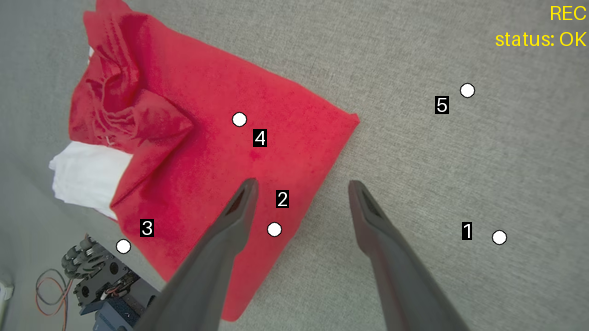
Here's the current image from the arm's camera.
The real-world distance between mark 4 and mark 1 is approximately 17 cm.
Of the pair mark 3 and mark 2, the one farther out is mark 3.
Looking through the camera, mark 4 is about 15 cm away.
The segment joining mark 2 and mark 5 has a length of 14 cm.
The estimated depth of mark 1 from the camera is 12 cm.
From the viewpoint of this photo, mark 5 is 13 cm away.
